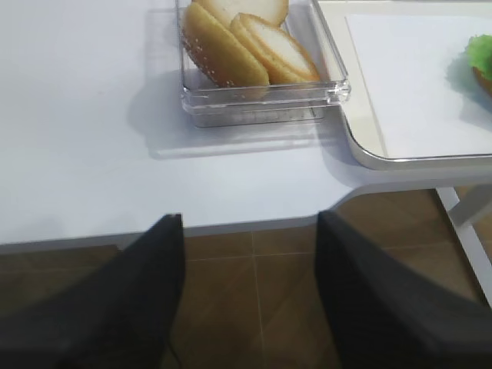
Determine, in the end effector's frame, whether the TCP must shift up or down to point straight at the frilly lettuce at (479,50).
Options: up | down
up
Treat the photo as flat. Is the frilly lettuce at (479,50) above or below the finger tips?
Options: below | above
above
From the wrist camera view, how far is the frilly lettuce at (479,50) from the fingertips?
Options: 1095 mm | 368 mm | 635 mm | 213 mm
368 mm
